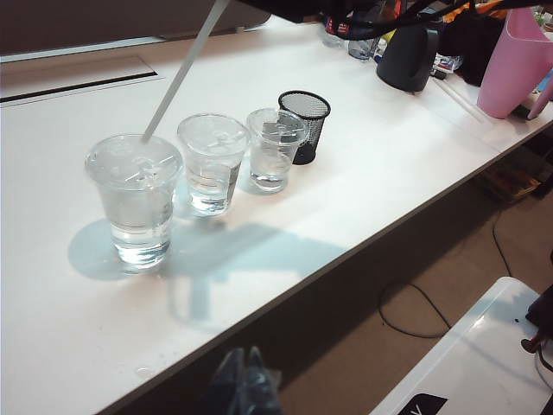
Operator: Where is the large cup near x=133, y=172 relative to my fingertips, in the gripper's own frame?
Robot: Left 5.9 in / down 3.3 in / forward 12.1 in.
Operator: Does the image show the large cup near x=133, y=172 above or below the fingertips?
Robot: Above.
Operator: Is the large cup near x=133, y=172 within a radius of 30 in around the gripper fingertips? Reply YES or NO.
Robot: YES.
